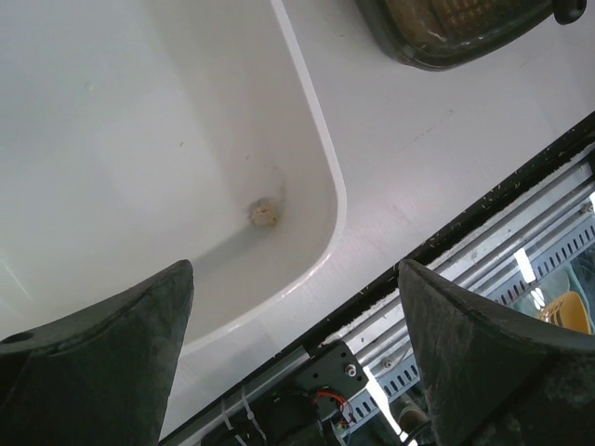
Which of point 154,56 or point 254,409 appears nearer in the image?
point 154,56

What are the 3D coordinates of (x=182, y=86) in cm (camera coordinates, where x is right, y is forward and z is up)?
(-11.2, 34.3, 13.0)

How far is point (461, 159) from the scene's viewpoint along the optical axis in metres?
0.436

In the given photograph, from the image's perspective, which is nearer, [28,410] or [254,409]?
[28,410]

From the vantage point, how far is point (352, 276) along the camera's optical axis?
422mm

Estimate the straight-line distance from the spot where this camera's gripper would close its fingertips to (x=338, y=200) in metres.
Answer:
0.164

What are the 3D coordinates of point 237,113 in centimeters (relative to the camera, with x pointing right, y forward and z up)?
(-6.2, 35.9, 10.9)

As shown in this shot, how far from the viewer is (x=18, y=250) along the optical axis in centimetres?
32.8

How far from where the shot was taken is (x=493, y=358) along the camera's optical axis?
2.99 inches

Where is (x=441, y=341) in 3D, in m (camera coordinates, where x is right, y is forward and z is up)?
(0.041, 0.104, -0.034)

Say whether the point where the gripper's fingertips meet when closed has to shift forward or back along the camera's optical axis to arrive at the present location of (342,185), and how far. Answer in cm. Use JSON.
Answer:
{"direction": "forward", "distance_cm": 15.7}

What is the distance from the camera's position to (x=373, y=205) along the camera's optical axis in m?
0.414

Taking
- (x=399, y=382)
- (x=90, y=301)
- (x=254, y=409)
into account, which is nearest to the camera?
(x=90, y=301)

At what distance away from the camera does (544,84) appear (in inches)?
17.71

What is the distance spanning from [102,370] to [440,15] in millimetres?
367

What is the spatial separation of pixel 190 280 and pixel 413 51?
11.72 inches

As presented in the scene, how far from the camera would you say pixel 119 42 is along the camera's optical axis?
0.324 metres

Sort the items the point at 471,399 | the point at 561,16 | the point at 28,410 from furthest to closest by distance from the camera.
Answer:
1. the point at 561,16
2. the point at 471,399
3. the point at 28,410

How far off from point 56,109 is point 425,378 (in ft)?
1.187

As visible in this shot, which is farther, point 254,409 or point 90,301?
point 254,409

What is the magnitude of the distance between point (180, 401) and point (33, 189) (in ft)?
0.855

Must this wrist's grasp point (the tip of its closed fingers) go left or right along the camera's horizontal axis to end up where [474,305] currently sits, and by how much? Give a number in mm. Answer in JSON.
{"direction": "right", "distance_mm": 48}

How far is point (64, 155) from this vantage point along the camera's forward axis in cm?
32.6

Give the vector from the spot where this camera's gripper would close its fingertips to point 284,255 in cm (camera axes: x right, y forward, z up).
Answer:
(-1.4, 20.4, -1.3)

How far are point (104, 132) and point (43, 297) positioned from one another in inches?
6.55

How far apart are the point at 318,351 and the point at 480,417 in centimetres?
36.1

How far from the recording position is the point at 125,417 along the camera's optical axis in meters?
0.092
